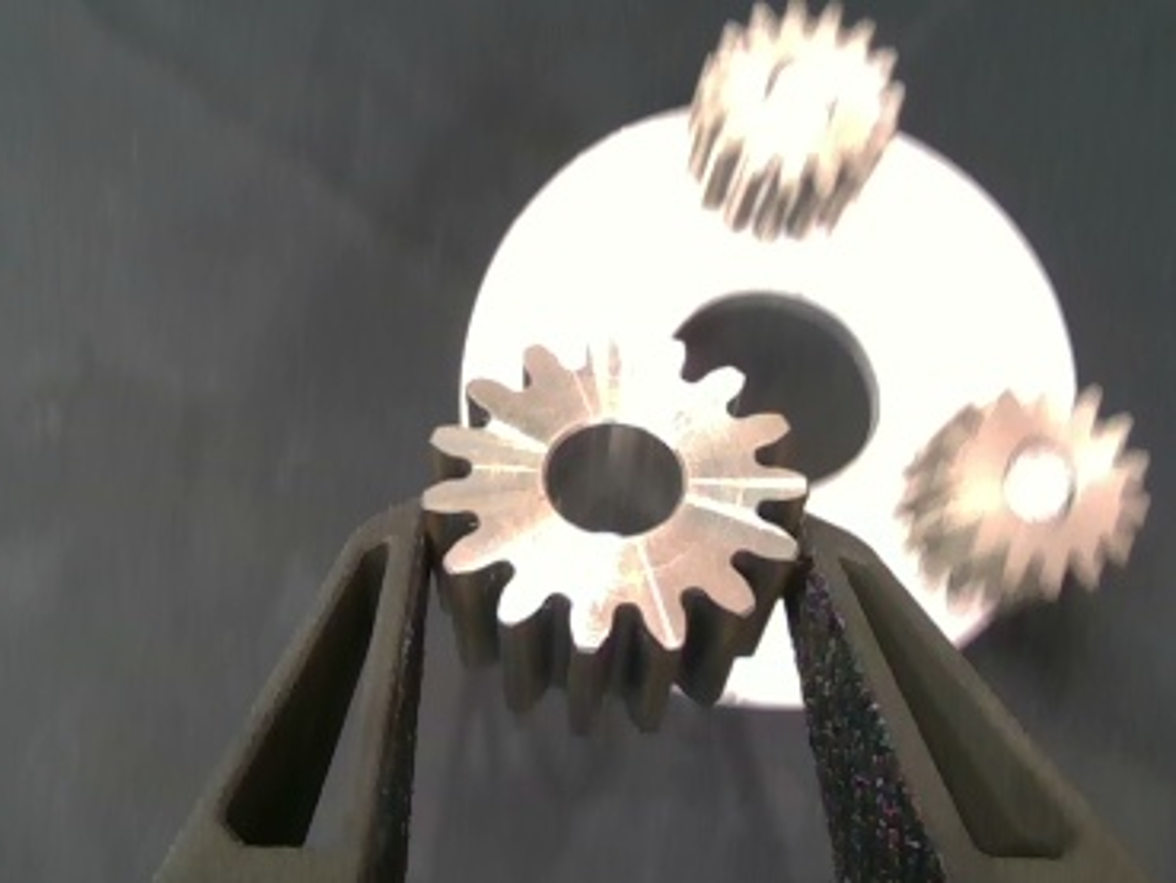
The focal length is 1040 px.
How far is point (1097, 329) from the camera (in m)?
0.242
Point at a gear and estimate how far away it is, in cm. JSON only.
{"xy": [616, 514], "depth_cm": 11.7}
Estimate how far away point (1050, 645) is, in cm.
23.1
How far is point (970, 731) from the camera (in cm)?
9.0
